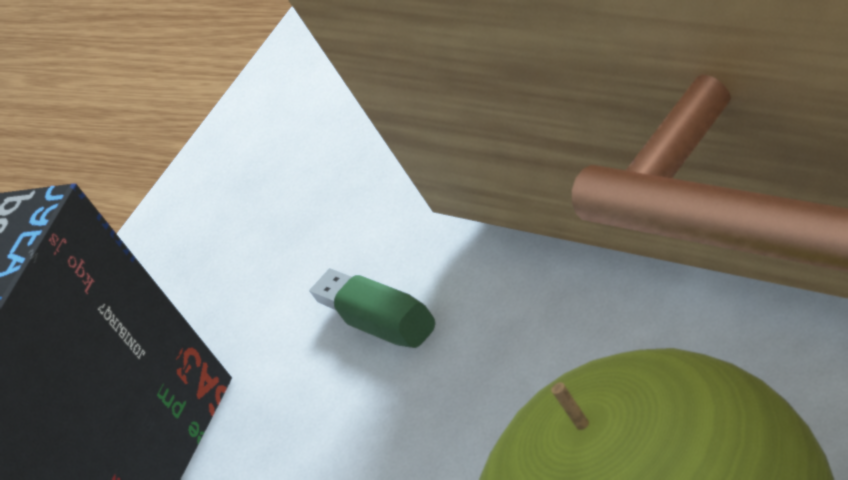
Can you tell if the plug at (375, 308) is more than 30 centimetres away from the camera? Yep
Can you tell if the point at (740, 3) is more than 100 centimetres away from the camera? Nope
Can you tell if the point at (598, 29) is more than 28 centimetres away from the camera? Yep
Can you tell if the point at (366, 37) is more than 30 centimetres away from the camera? Yep
